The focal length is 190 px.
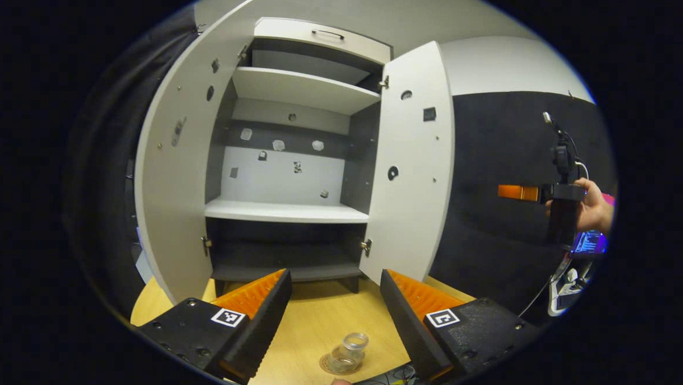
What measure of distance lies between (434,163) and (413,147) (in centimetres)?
7.9

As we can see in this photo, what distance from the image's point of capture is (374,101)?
1.841ft

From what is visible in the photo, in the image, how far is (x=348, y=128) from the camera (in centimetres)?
76.0

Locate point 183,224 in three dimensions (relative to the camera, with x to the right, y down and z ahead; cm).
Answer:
(-27.3, 6.3, 23.0)

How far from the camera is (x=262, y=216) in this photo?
1.348ft

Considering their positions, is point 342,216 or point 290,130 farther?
point 290,130

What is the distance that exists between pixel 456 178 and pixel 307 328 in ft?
3.732

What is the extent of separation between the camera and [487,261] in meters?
0.925

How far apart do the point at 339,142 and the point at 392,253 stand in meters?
0.542

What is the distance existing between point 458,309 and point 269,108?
793mm

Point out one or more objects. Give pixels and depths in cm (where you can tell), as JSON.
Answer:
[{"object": "lit screen", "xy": [588, 242]}, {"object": "small clear bottle", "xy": [351, 351]}, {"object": "white cabinet", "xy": [287, 212]}, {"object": "wooden table", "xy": [321, 323], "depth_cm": 40.0}]

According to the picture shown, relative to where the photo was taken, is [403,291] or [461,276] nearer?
[403,291]

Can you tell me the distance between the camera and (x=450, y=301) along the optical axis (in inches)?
3.23

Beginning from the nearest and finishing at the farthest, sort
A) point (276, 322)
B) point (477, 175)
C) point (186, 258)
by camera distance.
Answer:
point (276, 322), point (186, 258), point (477, 175)

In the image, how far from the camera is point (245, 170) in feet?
2.055

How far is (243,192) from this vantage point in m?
0.635

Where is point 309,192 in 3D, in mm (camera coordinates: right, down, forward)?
(-130, -1, 745)

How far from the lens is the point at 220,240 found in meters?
0.547
